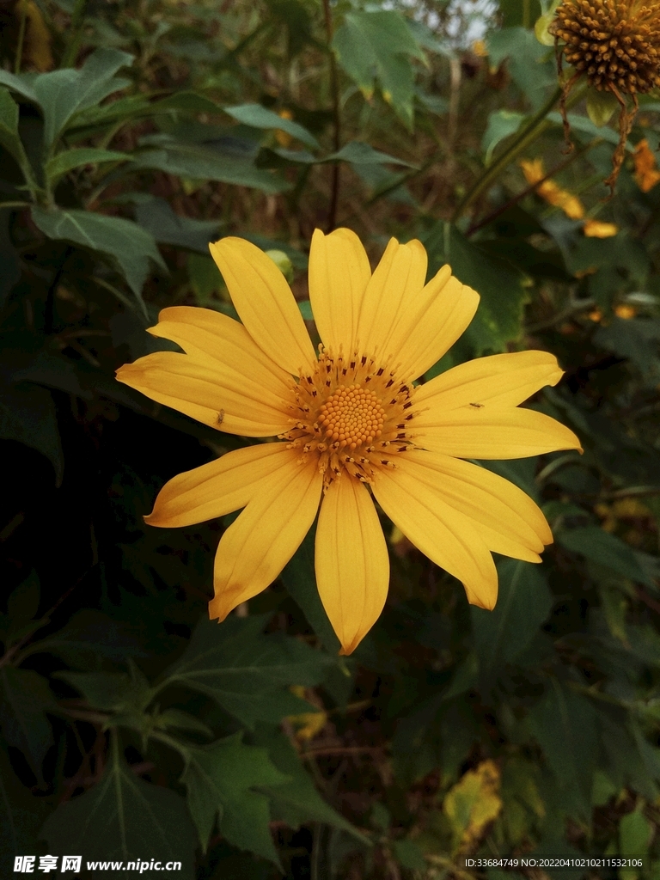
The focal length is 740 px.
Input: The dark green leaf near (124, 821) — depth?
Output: about 8.1 inches
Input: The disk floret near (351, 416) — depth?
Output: about 7.3 inches
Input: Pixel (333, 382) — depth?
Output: about 7.5 inches
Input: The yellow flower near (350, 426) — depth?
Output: about 7.2 inches
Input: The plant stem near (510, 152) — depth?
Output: about 8.8 inches
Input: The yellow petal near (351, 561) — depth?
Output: about 6.5 inches
